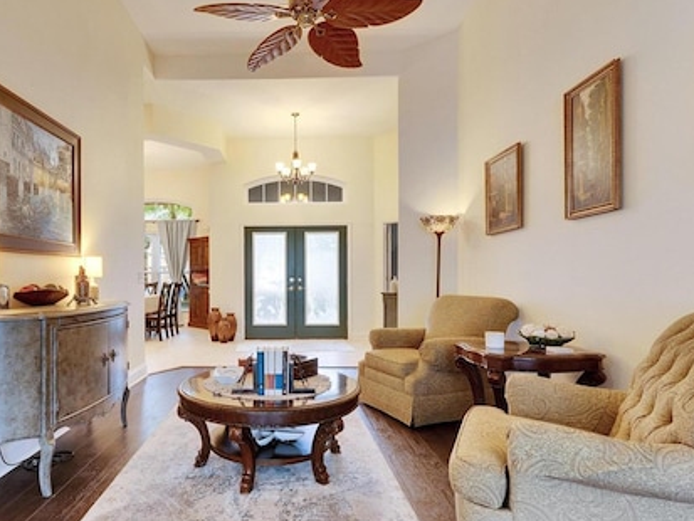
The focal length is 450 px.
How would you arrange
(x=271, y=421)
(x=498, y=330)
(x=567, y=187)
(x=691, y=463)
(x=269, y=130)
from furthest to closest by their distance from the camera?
1. (x=269, y=130)
2. (x=498, y=330)
3. (x=567, y=187)
4. (x=271, y=421)
5. (x=691, y=463)

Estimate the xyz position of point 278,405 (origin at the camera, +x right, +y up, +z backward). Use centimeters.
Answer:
(-39, -78, -237)

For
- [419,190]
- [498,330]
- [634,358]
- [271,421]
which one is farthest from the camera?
[419,190]

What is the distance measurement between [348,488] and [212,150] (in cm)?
596

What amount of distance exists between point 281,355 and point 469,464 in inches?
49.9

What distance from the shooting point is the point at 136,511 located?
2.06 m

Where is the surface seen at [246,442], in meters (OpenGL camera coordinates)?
(-0.57, -1.00, -2.38)

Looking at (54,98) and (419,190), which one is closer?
(54,98)

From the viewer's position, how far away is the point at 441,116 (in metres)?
5.36

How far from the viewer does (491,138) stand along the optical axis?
4471 mm

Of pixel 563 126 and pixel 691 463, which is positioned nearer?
pixel 691 463

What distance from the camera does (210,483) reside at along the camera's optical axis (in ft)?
7.89

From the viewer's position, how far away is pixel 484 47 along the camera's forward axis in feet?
15.0

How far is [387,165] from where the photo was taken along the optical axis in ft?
26.2

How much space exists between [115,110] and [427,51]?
358 cm

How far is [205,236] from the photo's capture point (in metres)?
8.97

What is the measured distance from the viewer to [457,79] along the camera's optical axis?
17.0 ft

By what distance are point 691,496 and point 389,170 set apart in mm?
6803

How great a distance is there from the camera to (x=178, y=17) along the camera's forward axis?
4519 mm

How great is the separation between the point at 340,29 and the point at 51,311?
246cm

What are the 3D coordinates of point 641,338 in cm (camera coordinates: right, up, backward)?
(153, -42, -268)

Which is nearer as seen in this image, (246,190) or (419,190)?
(419,190)

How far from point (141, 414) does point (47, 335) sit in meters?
1.71
